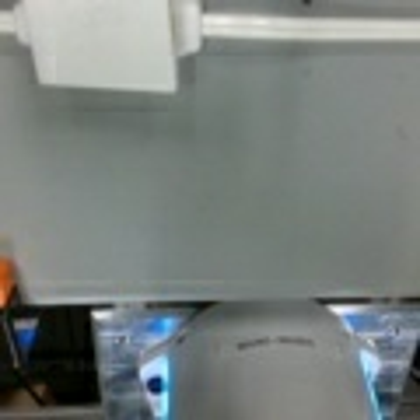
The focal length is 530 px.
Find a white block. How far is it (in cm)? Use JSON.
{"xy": [99, 43], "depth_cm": 15.9}
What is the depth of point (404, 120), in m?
0.206
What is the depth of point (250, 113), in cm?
20.0
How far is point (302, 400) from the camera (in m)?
0.332
